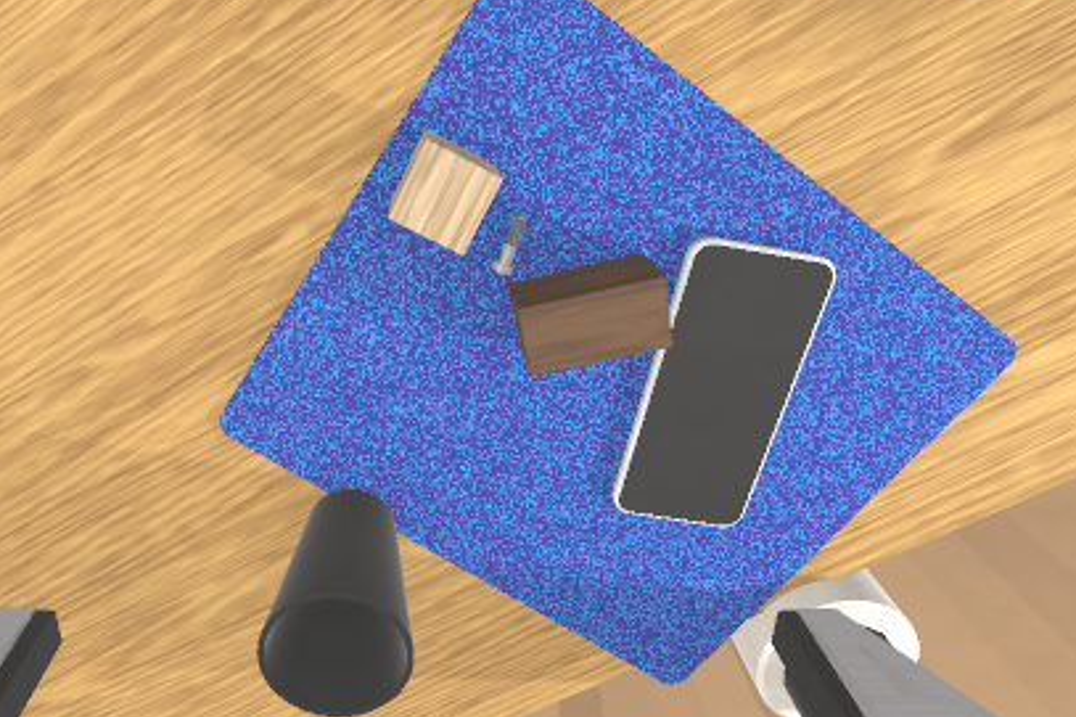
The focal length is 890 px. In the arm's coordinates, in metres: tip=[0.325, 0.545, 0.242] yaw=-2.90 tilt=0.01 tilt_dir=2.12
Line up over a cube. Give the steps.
Cube: at (445, 191)
Going straight down, the gripper lands at: (415, 195)
Gap right in the image ≈ 0.013 m
Gap up in the image ≈ 0.002 m
Image right, in the arm's axes = (cos(yaw), sin(yaw)) = (cos(-2.90), sin(-2.90)) = (-0.971, -0.239)
Image up, in the arm's axes = (-sin(yaw), cos(yaw)) = (0.239, -0.971)
Move = gap right * image right + gap up * image up = 0.013 * (-0.971, -0.239) + 0.002 * (0.239, -0.971) = (-0.012, -0.005) m
Target = tip + move = (0.325, 0.545) + (-0.012, -0.005) = (0.313, 0.540) m
Length of the move = sqrt((-0.012)^2 + (-0.005)^2) = 0.013 m
Lined up before the move (within 0.02 m)? 0.013 < 0.02, so yes
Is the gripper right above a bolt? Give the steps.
Bolt: at (511, 247)
Going straight down, the gripper lands at: (415, 195)
Gap right in the image ≈ 0.044 m
Gap up in the image ≈ -0.027 m
Image right, in the arm's axes = (cos(yaw), sin(yaw)) = (cos(-2.90), sin(-2.90)) = (-0.971, -0.239)
Image up, in the arm's axes = (-sin(yaw), cos(yaw)) = (0.239, -0.971)
Move = gap right * image right + gap up * image up = 0.044 * (-0.971, -0.239) + (-0.027) * (0.239, -0.971) = (-0.049, 0.016) m
Target = tip + move = (0.325, 0.545) + (-0.049, 0.016) = (0.276, 0.561) m
Length of the move = sqrt((-0.049)^2 + 0.016^2) = 0.052 m
Lined up (within 0.02 m)? 0.052 >= 0.02, so no
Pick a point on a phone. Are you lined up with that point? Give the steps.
Phone: at (720, 379)
Going straight down, the gripper lands at: (415, 195)
Gap right in the image ≈ 0.148 m
Gap up in the image ≈ -0.091 m
Image right, in the arm's axes = (cos(yaw), sin(yaw)) = (cos(-2.90), sin(-2.90)) = (-0.971, -0.239)
Image up, in the arm's axes = (-sin(yaw), cos(yaw)) = (0.239, -0.971)
Move = gap right * image right + gap up * image up = 0.148 * (-0.971, -0.239) + (-0.091) * (0.239, -0.971) = (-0.165, 0.053) m
Target = tip + move = (0.325, 0.545) + (-0.165, 0.053) = (0.160, 0.598) m
Length of the move = sqrt((-0.165)^2 + 0.053^2) = 0.173 m
Lined up (within 0.02 m)? 0.173 >= 0.02, so no
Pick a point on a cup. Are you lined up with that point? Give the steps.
Cup: at (339, 636)
Going straight down, the gripper lands at: (415, 195)
Gap right in the image ≈ -0.036 m
Gap up in the image ≈ -0.206 m
Image right, in the arm's axes = (cos(yaw), sin(yaw)) = (cos(-2.90), sin(-2.90)) = (-0.971, -0.239)
Image up, in the arm's axes = (-sin(yaw), cos(yaw)) = (0.239, -0.971)
Move = gap right * image right + gap up * image up = -0.036 * (-0.971, -0.239) + (-0.206) * (0.239, -0.971) = (-0.014, 0.209) m
Target = tip + move = (0.325, 0.545) + (-0.014, 0.209) = (0.311, 0.754) m
Length of the move = sqrt((-0.014)^2 + 0.209^2) = 0.209 m
Lined up (within 0.02 m)? 0.209 >= 0.02, so no
